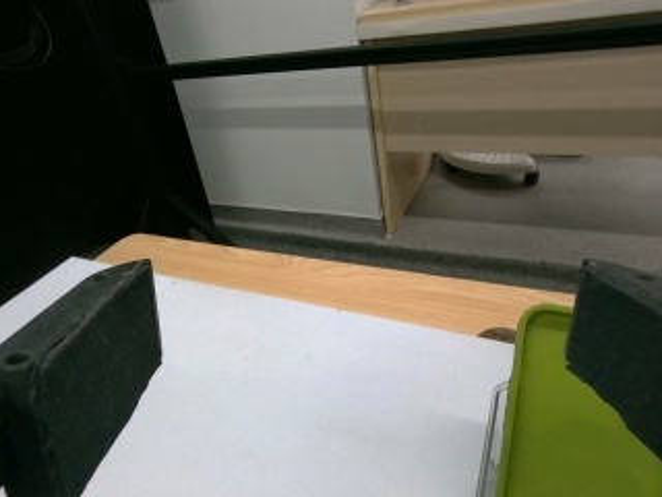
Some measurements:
### ok so the case at (576,413) and the spot at (658,392), which one is further away from the camera in this shot
case at (576,413)

### how far away is the spot at (234,90) from the case at (576,413)
(Unit: metres) Just the number.
1.55

### How far from the camera would you say the spot at (301,133) is, in metres? Just the number.
1.56

### How distant is the spot at (139,168) from the spot at (658,392), in metres? Just the number.
1.63

### Does the spot at (418,326) or the spot at (139,168) sit farther from the camera?
spot at (139,168)

### The spot at (654,106) further away than the spot at (261,79)? Answer yes or no.
No.

